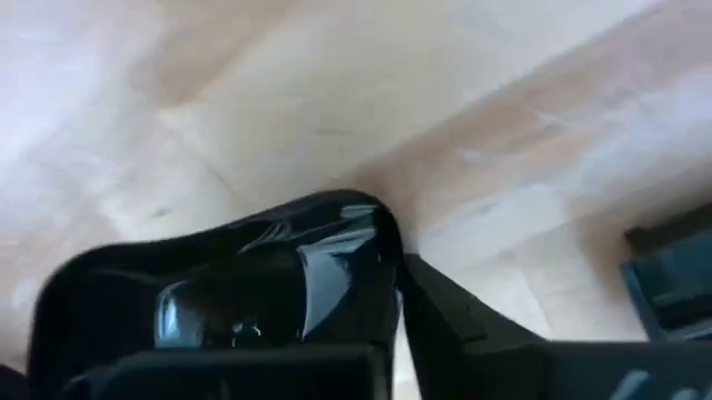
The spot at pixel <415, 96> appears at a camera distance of 3.2 inches.
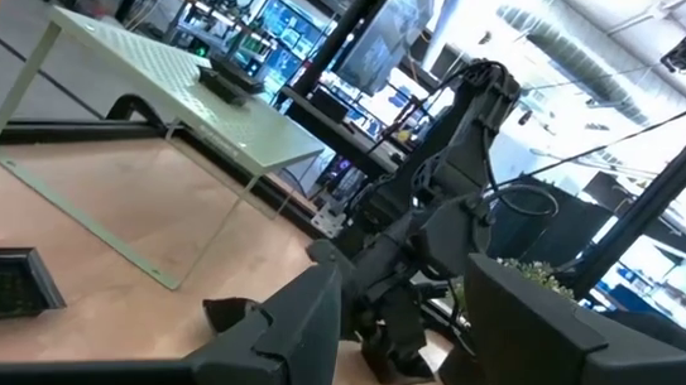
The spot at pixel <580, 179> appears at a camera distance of 168.1 inches.
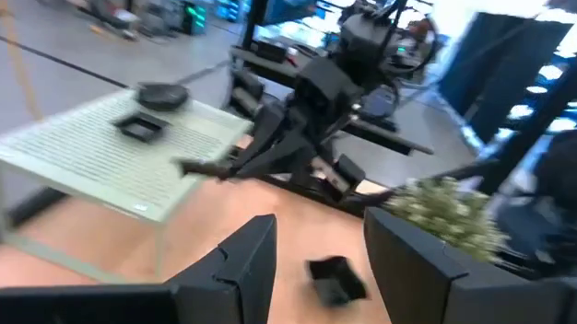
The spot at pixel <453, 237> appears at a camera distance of 16.8 inches.
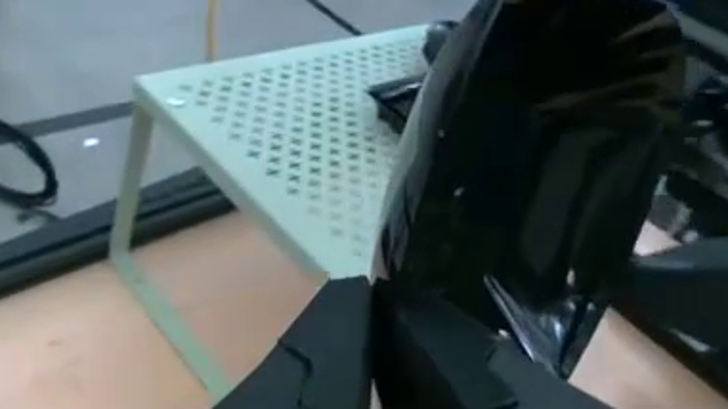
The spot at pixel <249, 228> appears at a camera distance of 19.5 inches.
